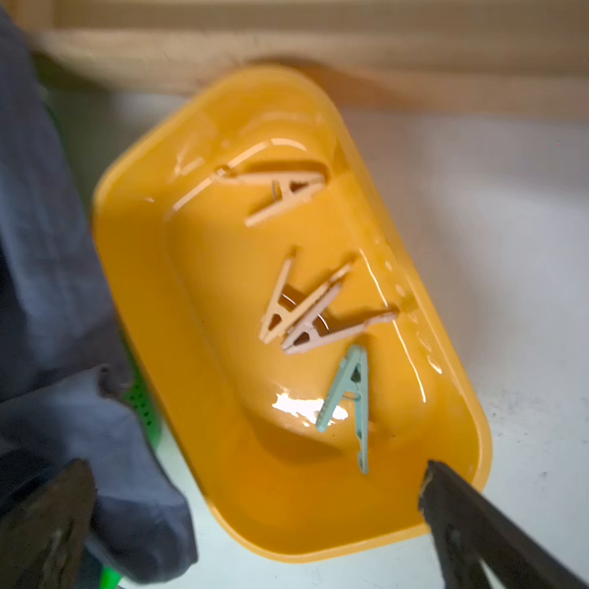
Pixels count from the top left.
| L/R offset from the gripper to the mint-green plastic clothespin at pixel (x=352, y=381) | right 6.7 centimeters |
| lens-to-orange tray at pixel (x=191, y=266) distance | 25.4 centimeters |
| side shift to align with the orange tray at pixel (x=191, y=266) | left 4.8 centimeters |
| sensor-to-mint-green plastic clothespin at pixel (x=352, y=381) distance | 22.7 centimeters |
